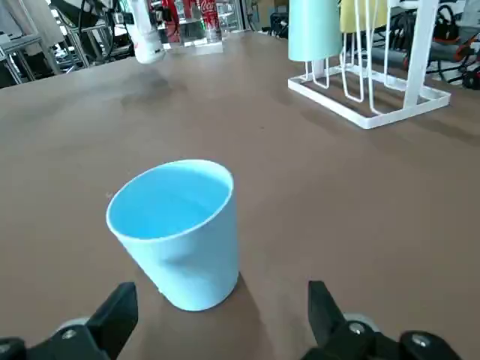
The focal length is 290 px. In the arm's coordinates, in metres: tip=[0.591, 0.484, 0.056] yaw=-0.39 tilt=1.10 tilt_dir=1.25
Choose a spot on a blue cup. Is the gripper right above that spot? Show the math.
Blue cup: at (172, 217)
Spot straight below the gripper: (240, 333)
Gap right in the picture ≈ -0.044 m
Gap up in the picture ≈ 0.066 m
Picture right, in the arm's axes = (cos(yaw), sin(yaw)) = (cos(-0.39), sin(-0.39)) = (0.925, -0.380)
Picture up, in the arm's axes = (-sin(yaw), cos(yaw)) = (0.380, 0.925)
Move = gap right × picture right + gap up × picture up = -0.044 × (0.925, -0.380) + 0.066 × (0.380, 0.925) = (-0.016, 0.078) m
New position = tip + move = (0.591, 0.484) + (-0.016, 0.078) = (0.575, 0.562) m
Length of the move = √((-0.016)² + 0.078²) = 0.080 m
Lined up (within 0.02 m)? 0.080 ≥ 0.02, so no
